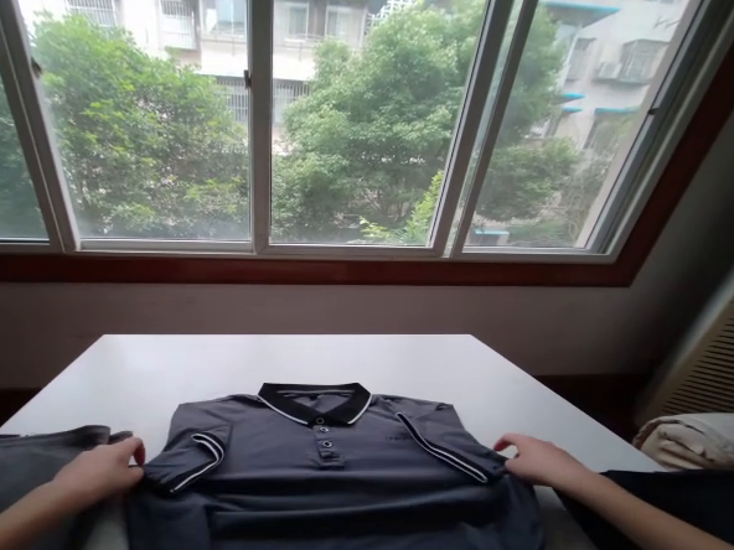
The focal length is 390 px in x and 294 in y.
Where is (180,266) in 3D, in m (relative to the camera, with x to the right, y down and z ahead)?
(-0.723, -0.050, 1.442)

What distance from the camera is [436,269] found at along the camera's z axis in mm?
1787

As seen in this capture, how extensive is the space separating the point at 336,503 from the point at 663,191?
6.802ft

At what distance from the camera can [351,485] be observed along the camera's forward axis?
39.6 centimetres

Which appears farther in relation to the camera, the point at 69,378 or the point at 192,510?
the point at 69,378

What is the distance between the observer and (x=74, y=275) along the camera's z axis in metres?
1.35

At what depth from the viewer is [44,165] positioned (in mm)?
1189

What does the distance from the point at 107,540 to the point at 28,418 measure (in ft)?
1.04

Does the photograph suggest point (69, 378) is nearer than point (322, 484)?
No

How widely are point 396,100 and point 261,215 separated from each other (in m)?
8.54

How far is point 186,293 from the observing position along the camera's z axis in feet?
4.82

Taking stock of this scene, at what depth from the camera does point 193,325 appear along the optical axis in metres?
1.45

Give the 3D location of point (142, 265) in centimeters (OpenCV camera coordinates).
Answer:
(-86.0, -5.5, 140.2)

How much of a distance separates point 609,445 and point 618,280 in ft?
5.81

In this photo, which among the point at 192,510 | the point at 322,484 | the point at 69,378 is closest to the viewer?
the point at 192,510

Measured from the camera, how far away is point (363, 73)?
841.6 cm

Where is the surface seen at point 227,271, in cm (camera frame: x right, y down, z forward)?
(-55.4, -2.0, 149.1)

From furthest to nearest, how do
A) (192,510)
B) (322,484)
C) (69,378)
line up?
(69,378), (322,484), (192,510)

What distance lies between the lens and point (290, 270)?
61.84 inches

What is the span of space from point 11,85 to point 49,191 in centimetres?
35.7

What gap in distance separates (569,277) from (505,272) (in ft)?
1.07

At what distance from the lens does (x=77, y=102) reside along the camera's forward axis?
4.77 m
